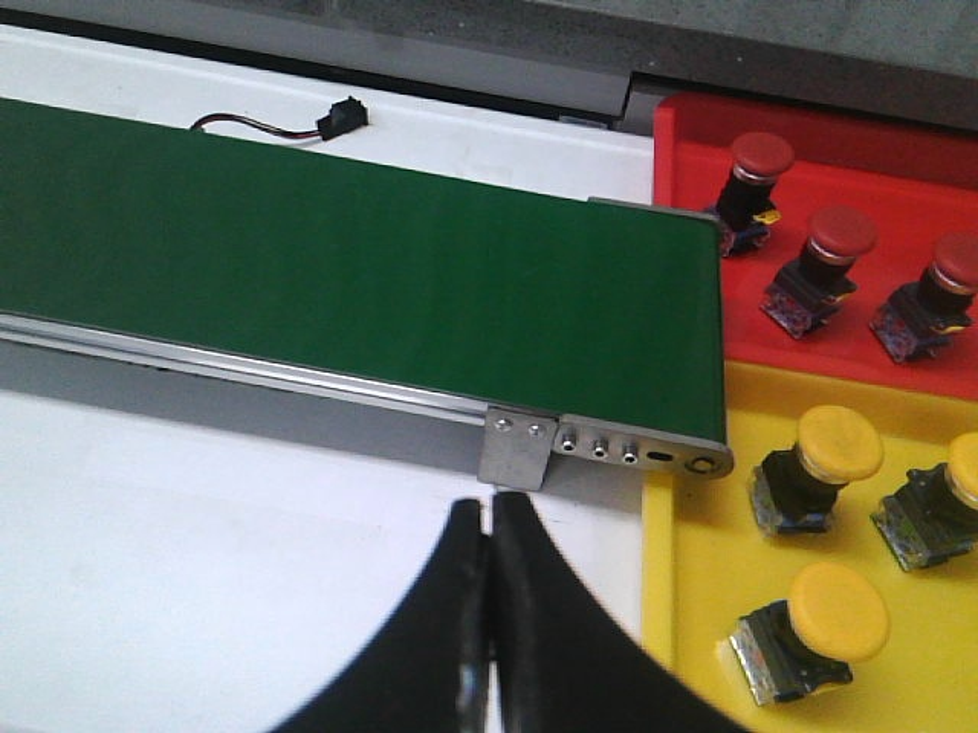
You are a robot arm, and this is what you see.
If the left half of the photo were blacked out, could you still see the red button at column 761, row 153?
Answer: yes
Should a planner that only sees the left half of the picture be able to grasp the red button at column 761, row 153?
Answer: no
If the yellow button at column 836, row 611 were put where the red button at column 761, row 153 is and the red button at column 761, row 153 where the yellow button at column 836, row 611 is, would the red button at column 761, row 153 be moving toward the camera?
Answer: yes
